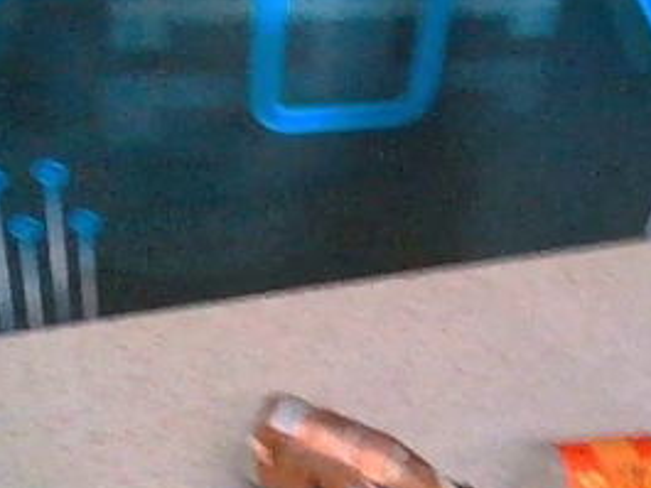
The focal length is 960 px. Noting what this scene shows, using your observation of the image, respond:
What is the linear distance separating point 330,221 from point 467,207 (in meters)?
0.118

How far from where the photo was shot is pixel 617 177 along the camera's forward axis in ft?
2.635

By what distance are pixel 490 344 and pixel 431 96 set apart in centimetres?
19.1

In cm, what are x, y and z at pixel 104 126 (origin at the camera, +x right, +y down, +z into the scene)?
(-13.5, -7.2, 61.6)

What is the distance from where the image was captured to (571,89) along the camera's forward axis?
728mm

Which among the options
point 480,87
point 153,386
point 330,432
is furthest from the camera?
point 480,87

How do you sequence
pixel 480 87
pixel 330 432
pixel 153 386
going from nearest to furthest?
1. pixel 330 432
2. pixel 153 386
3. pixel 480 87

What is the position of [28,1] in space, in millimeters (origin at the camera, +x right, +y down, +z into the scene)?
(-163, -134, 557)

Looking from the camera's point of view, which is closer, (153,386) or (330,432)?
(330,432)

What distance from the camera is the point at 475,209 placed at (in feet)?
2.515

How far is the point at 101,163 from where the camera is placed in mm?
630

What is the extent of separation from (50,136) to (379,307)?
0.274m

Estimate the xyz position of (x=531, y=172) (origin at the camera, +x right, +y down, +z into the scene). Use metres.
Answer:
(0.167, -0.057, 0.765)

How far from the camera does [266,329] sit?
0.710 meters

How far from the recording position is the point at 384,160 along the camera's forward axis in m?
0.707

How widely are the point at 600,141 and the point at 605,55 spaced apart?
7.9 centimetres

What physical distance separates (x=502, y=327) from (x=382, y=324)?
97 millimetres

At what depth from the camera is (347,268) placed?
756 mm

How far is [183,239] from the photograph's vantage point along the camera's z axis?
68.5 centimetres

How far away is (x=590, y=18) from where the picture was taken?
2.281 ft

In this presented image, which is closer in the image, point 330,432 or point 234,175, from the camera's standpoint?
point 330,432

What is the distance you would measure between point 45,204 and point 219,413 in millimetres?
174
